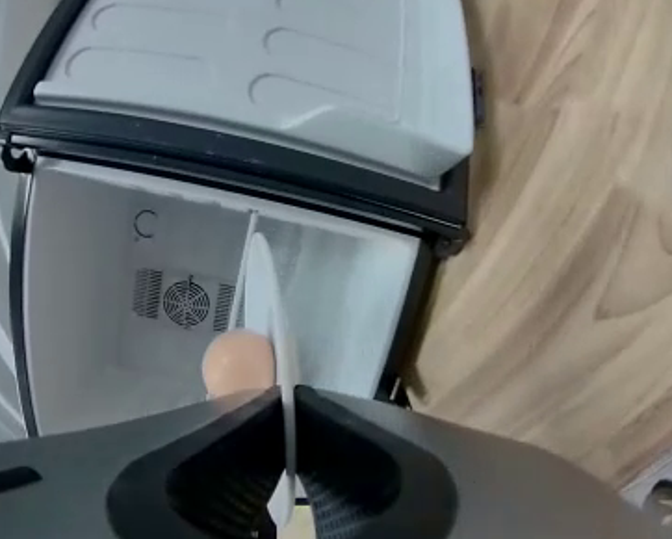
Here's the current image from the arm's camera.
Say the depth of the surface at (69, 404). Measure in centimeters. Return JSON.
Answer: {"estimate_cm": 27.8}
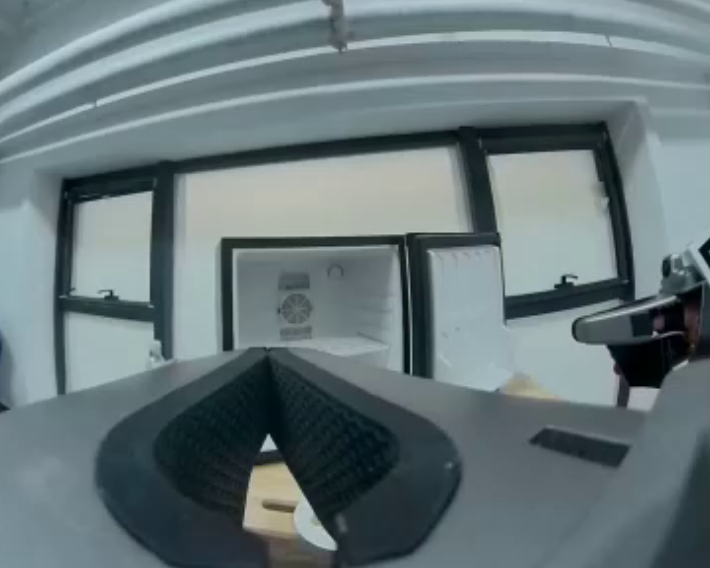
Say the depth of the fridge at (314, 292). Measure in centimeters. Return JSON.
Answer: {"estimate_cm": 83.5}
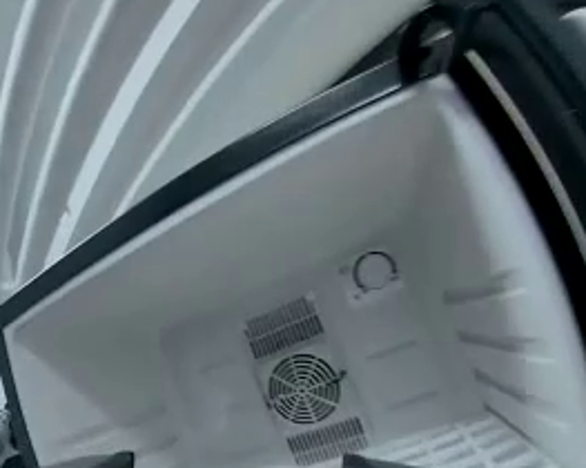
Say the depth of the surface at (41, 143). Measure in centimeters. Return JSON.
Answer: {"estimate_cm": 100.9}
